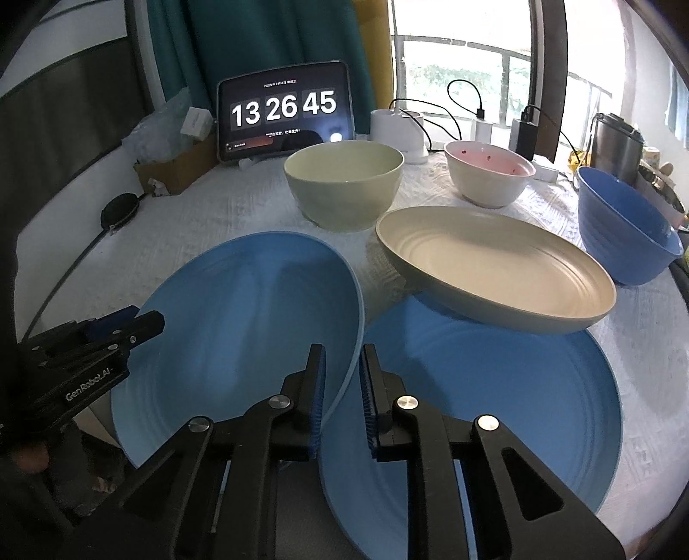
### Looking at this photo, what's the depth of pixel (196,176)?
Roughly 0.406 metres.

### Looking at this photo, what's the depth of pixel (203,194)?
Roughly 0.361 metres.

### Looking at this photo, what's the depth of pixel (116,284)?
Roughly 0.238 metres.

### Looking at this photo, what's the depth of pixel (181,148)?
Roughly 0.344 metres.

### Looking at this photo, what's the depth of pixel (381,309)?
Roughly 0.193 metres.

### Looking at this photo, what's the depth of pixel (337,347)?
Roughly 0.148 metres.

